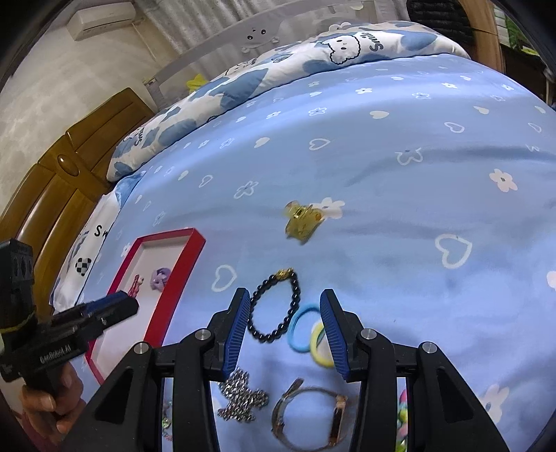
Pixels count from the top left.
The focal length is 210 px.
Question: would the gold clip at <305, 218> be more than 9cm across
Answer: no

Question: For the log: distance between the gold clip at <305, 218> and the red-rimmed tray at <159, 309>, in cm? Use a full sentence.
Answer: The 3D distance between the gold clip at <305, 218> and the red-rimmed tray at <159, 309> comes to 20.8cm.

